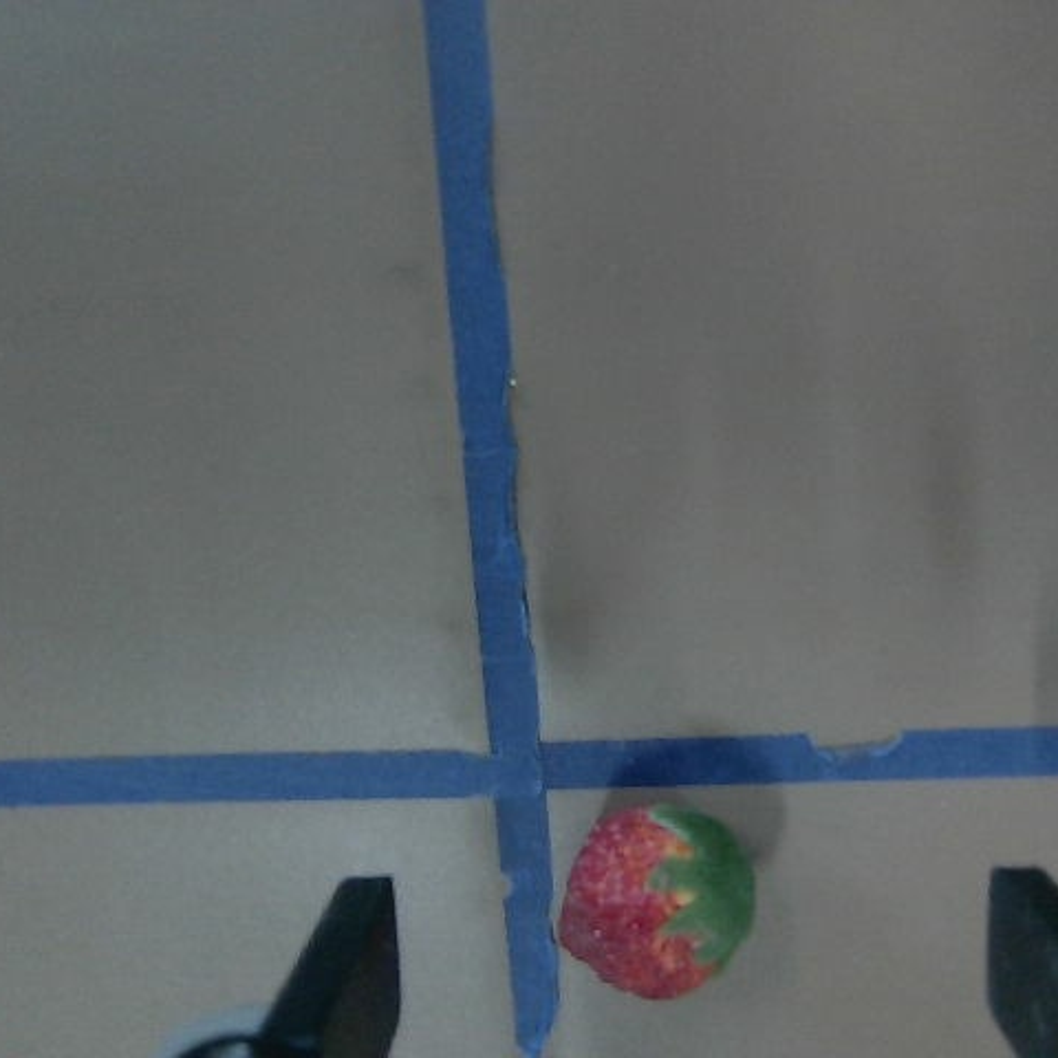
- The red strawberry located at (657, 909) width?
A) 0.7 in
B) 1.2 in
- B
